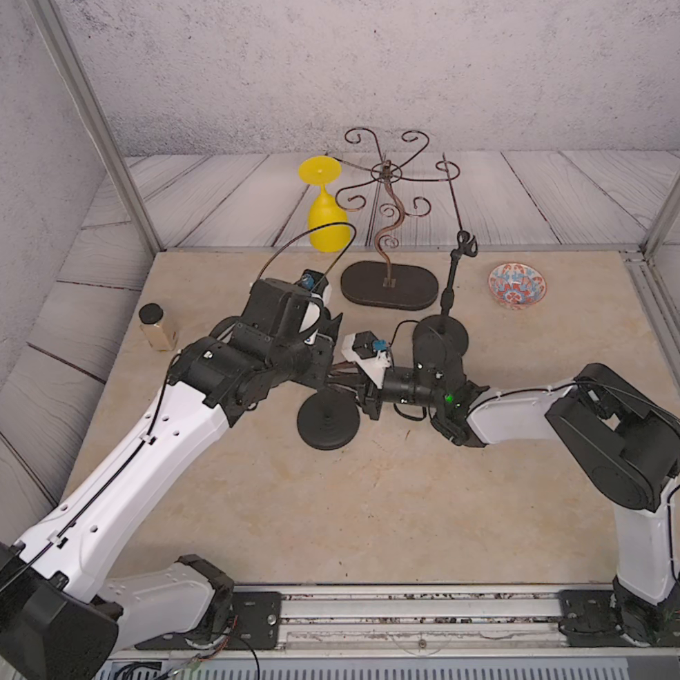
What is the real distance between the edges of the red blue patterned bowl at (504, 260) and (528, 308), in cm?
11.5
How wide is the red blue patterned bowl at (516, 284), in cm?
11.4
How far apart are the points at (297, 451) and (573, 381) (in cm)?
52.5
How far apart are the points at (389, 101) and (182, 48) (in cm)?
38.1
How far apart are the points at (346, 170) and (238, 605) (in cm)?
70.2
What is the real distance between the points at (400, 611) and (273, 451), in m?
0.327
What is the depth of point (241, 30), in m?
0.898
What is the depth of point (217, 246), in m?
1.277
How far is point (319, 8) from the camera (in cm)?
87.5
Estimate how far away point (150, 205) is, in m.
1.177
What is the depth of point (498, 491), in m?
0.873
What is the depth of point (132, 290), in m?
1.169
